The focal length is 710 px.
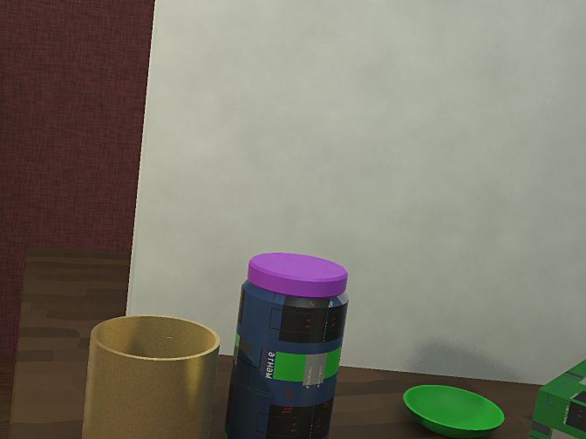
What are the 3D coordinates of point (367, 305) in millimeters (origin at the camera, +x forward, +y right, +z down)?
(719, 75, 87)

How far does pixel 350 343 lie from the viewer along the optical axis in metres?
0.725

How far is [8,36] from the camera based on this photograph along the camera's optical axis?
2633 millimetres

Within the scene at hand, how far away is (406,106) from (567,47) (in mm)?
166

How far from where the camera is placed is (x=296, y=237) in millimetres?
702

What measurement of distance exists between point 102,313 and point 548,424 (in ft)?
1.606

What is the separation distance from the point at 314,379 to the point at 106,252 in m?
0.626

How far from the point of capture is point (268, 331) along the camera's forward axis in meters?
0.498

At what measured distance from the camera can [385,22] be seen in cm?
66.8

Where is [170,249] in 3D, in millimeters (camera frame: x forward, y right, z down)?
(697, -119, 29)

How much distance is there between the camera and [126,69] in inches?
109.16

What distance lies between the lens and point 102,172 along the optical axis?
2828 mm

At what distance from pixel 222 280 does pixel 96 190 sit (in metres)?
2.249

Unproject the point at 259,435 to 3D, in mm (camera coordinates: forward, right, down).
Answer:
(510, -24, 154)

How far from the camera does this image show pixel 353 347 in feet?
2.383

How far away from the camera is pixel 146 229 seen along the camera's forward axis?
69.2cm

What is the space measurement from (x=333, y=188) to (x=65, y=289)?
370 millimetres
